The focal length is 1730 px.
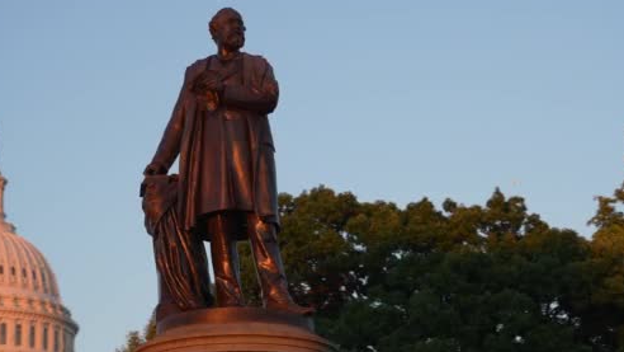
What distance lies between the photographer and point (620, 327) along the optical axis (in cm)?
3904

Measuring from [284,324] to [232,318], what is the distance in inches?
17.4

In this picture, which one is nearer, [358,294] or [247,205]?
[247,205]

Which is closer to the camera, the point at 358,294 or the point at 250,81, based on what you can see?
the point at 250,81

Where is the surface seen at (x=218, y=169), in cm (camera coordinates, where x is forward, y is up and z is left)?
(1478, 5, 79)

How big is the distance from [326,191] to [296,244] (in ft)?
7.61

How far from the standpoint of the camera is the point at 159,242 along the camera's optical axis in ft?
49.2

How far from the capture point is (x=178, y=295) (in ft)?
48.6

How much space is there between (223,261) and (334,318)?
1017 inches

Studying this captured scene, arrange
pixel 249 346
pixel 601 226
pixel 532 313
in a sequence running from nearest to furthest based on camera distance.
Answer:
pixel 249 346, pixel 532 313, pixel 601 226

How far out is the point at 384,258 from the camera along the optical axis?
40.7 metres

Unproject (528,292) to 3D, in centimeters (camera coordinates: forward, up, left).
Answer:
(3841, -259, -480)

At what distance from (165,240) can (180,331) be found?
1.08 meters

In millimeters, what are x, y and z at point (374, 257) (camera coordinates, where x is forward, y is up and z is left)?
(40447, -1896, -1466)

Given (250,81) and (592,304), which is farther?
(592,304)

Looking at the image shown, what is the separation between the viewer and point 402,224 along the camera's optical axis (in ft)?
136

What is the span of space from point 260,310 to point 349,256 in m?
26.5

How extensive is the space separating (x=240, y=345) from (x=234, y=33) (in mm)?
2896

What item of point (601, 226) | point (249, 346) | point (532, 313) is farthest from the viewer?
point (601, 226)

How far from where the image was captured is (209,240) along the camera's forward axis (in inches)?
595

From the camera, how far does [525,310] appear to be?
37442mm

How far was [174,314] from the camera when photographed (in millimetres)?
14545

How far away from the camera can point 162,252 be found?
49.0 ft
